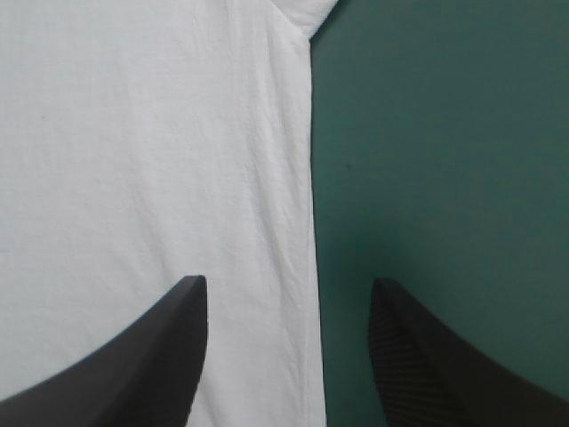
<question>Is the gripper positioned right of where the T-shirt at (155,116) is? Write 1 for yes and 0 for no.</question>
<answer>1</answer>
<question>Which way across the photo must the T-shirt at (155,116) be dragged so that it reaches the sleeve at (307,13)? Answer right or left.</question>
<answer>right</answer>
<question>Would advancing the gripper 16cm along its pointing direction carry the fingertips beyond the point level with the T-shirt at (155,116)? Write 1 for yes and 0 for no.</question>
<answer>0</answer>
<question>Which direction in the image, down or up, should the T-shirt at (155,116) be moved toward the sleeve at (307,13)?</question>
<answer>up</answer>
